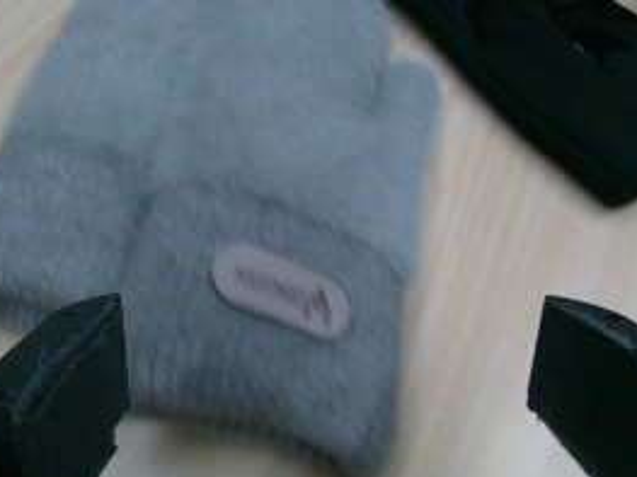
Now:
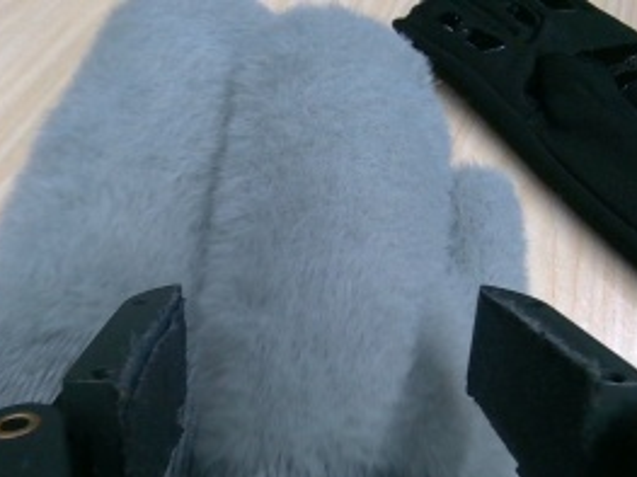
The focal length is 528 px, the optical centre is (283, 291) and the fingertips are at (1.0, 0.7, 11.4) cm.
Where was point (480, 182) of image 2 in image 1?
[404, 68]
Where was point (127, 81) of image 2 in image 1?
out of view
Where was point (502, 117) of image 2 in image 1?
[443, 32]
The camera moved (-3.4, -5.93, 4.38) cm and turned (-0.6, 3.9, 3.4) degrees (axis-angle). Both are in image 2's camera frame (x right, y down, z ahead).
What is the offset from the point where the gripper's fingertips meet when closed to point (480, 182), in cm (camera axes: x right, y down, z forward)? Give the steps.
Match in image 1: (404, 68)
Lens distortion: small
Without the rotation = (404, 68) rotated by (0.6, -3.9, -3.4) degrees = (354, 59)
Shift in x = 354 - 480 = -126 px
Pixels from centre = 354 - 283 = 71 px
Depth = (focal length * move right - pixels from centre * move ahead) / shift = (528 * (-3.4) - 71 * 4.38) / (-126) = (-1795.2 - 310.98) / (-126) = -2106.18 / (-126) = 16.7 cm
Right of the camera = (x - centre x) * depth / focal length = (480 - 283) * 16.7 / 528 = 6.2 cm
Down from the camera = (y - centre y) * depth / focal length = (182 - 291) * 16.7 / 528 = -3.4 cm
Offset = (right, down, depth) - fingertips = (6.2, -3.4, 16.7) - (1.0, 0.7, 11.4) = (5.2, -4.1, 5.3) cm
Between the fingers? no
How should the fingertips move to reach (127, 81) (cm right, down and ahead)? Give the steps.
Match in image 1: out of view, so can't triangulate
Estimated depth ≈ 17.2 cm
Right of the camera = (x - centre x) * depth / focal length = (127 - 283) * 17.2 / 528 = -5.1 cm
Down from the camera = (y - centre y) * depth / focal length = (81 - 291) * 17.2 / 528 = -6.8 cm
Offset = (right, down, depth) - fingertips = (-5.1, -6.8, 17.2) - (1.0, 0.7, 11.4) = (-6.1, -7.5, 5.8) cm
Between the fingers? no
